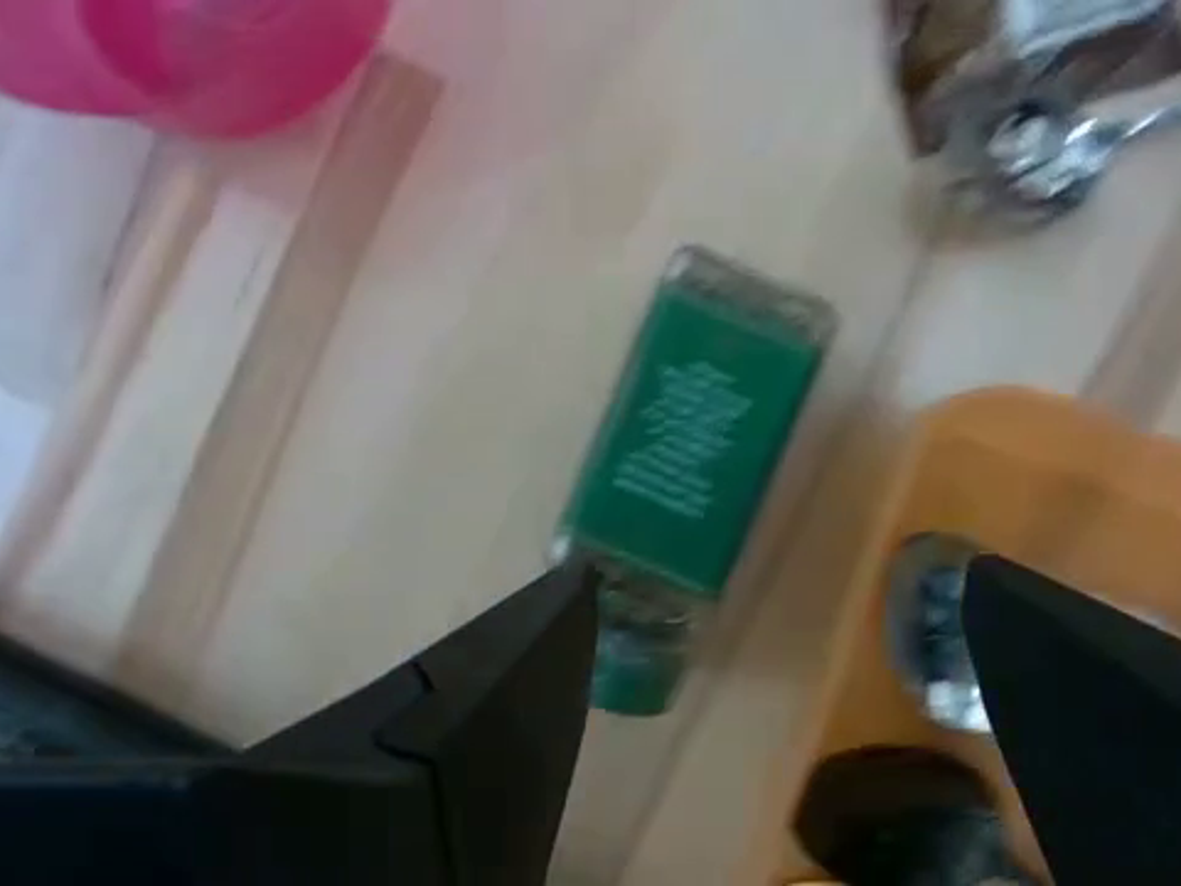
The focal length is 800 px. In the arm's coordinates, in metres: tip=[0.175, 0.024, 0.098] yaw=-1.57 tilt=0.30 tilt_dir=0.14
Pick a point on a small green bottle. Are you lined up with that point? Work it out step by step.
Small green bottle: at (692, 456)
Going straight down, the gripper lands at: (770, 517)
Gap right in the image: about -0.017 m
Gap up in the image: about 0.014 m
Image right, in the arm's axes = (cos(yaw), sin(yaw)) = (cos(-1.57), sin(-1.57)) = (0.001, -1.000)
Image up, in the arm's axes = (-sin(yaw), cos(yaw)) = (1.000, 0.001)
Move = gap right * image right + gap up * image up = -0.017 * (0.001, -1.000) + 0.014 * (1.000, 0.001) = (0.014, 0.017) m
Target = tip + move = (0.175, 0.024) + (0.014, 0.017) = (0.189, 0.041) m
Distance to move = sqrt(0.014^2 + 0.017^2) = 0.022 m
Lined up (within 0.02 m)? 0.022 >= 0.02, so no
